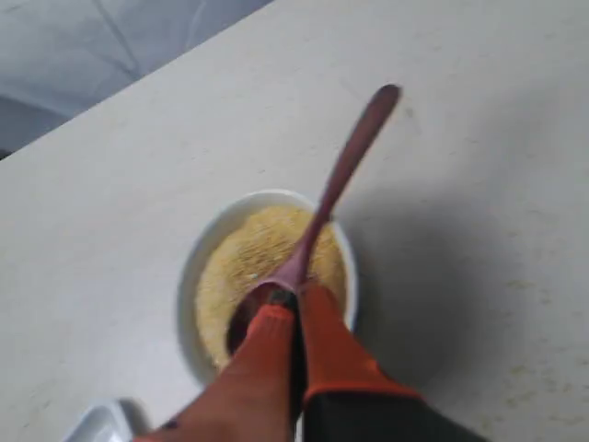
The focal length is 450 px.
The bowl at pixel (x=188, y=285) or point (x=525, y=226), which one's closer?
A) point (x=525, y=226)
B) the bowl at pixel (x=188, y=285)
A)
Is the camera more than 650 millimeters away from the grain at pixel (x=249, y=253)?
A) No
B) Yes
A)
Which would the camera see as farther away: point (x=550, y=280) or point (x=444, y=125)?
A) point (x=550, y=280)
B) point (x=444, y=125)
B)
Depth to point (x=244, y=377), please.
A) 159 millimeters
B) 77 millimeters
B)
